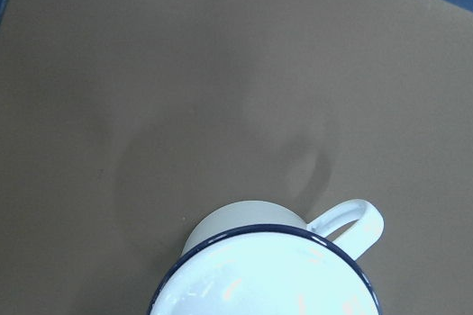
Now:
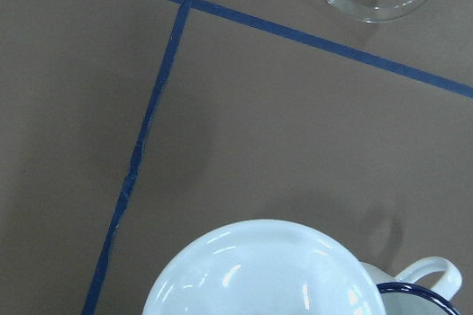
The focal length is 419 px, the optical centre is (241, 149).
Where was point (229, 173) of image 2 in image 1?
[107, 79]
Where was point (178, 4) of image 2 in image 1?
out of view
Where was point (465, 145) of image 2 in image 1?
[424, 61]
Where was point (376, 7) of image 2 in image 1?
out of view
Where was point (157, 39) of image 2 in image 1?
out of view
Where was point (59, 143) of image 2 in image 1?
out of view
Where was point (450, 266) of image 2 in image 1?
[372, 212]
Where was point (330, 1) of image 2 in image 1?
out of view
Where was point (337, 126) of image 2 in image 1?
[255, 25]
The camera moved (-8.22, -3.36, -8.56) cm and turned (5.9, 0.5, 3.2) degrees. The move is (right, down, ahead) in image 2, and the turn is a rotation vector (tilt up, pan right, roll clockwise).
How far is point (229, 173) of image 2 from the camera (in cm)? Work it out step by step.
In image 1: (107, 79)
Lens distortion: small
With the camera's turn undone = (107, 79) rotated by (-5.9, -0.5, -3.2) degrees = (102, 130)
Disparity in x = 102 - 229 = -127 px
Pixels from centre = 102 - 241 = -139 px
Depth = (focal length * move right - pixels from centre * move ahead) / disparity = (419 * (-8.22) - (-139) * (-8.56)) / (-127) = (-3444.18 - 1189.84) / (-127) = -4634.02 / (-127) = 36.5 cm
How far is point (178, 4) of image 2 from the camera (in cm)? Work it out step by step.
In image 1: out of view, so can't triangulate
Estimated depth: about 37.1 cm
